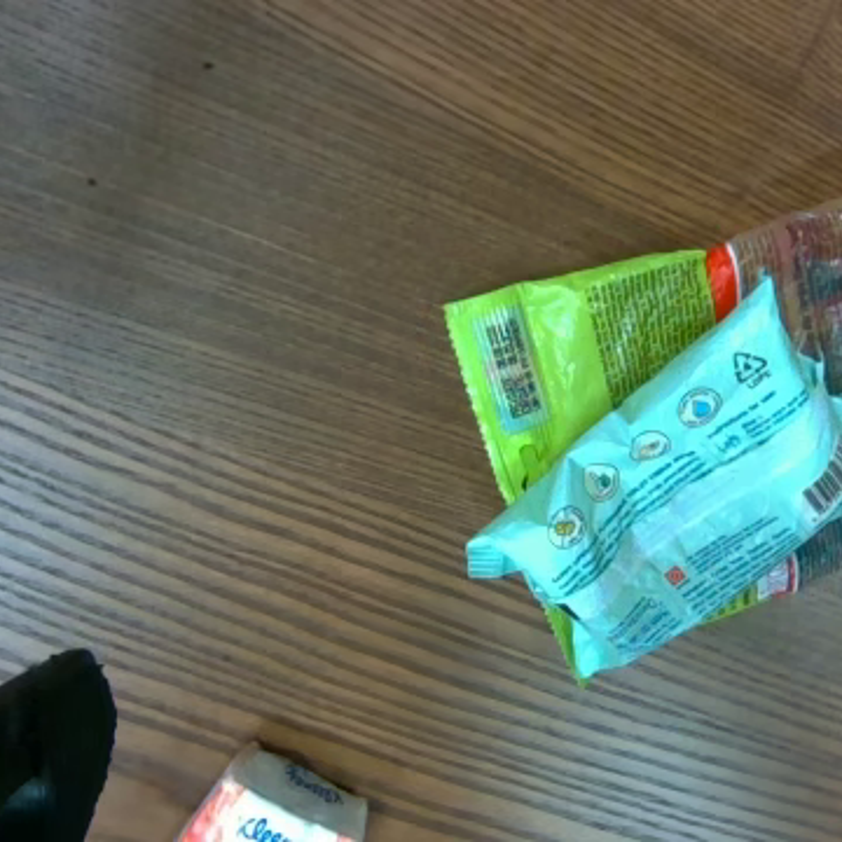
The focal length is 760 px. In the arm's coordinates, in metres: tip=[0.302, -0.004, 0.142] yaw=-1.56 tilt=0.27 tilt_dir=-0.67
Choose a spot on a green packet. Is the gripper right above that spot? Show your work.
Green packet: pixel (562, 340)
Going straight down, the gripper lands at: (408, 408)
Gap right in the image ≈ 0.046 m
Gap up in the image ≈ 0.024 m
Image right, in the arm's axes = (cos(yaw), sin(yaw)) = (cos(-1.56), sin(-1.56)) = (0.011, -1.000)
Image up, in the arm's axes = (-sin(yaw), cos(yaw)) = (1.000, 0.011)
Move = gap right · image right + gap up · image up = 0.046 · (0.011, -1.000) + 0.024 · (1.000, 0.011) = (0.025, -0.046) m
New position = tip + move = (0.302, -0.004) + (0.025, -0.046) = (0.327, -0.050) m
Length of the move = √(0.025² + (-0.046)²) = 0.052 m
Lined up (within 0.02 m)? 0.052 ≥ 0.02, so no
